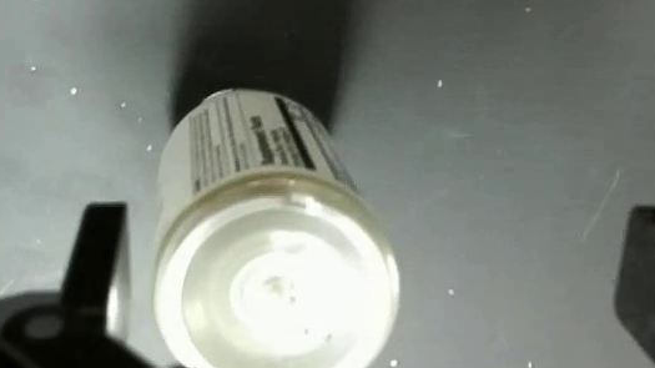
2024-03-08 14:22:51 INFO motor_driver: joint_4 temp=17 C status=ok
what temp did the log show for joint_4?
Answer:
17 c
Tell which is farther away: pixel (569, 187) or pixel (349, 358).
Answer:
Pixel (569, 187) is the more distant one.
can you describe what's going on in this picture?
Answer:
a pale cylindrical container with printed text on its side is on a grey, speckled and scratched surface. dark gripper fingers show at the left and right edges, with the container between them. a dark shadow stretches out behind it.
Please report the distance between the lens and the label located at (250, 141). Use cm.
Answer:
Approximately 20.5 cm.
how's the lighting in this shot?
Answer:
there's a harsh bright glare that washes out the near end of the container.
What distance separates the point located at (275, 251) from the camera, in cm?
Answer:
Roughly 17.9 cm.
